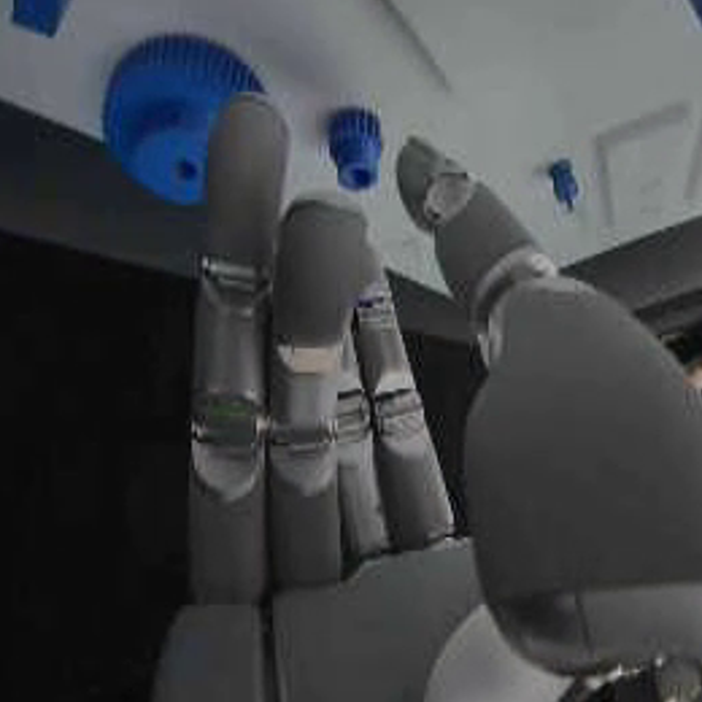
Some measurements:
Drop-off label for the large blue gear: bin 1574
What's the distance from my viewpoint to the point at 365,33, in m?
0.102
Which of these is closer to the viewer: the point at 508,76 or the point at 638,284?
point at 508,76
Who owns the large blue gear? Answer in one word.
Unknown
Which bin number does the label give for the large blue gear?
Bin 1574
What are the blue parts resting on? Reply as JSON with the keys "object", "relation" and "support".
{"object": "blue parts", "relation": "on", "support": "pale surface"}
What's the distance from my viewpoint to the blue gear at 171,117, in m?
0.102
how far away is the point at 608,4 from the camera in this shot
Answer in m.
0.074
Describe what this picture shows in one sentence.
A grey robotic hand with jointed fingers reaches toward a pale surface holding several blue plastic parts, including a large toothed gear.
